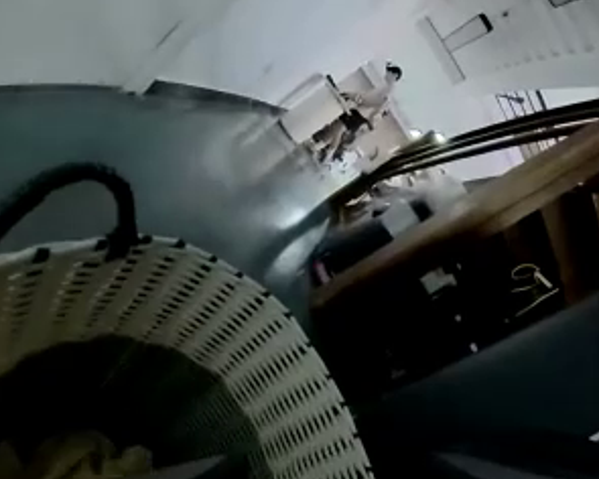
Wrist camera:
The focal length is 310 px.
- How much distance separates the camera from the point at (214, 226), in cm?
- Roughly 116.3 centimeters from the viewpoint.
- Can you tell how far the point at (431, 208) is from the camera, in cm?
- Maybe 147.1 centimeters.
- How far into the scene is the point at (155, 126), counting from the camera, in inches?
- I'd estimate 47.4 inches.
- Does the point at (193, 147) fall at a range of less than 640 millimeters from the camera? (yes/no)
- no
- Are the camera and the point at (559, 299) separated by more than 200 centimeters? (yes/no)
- no
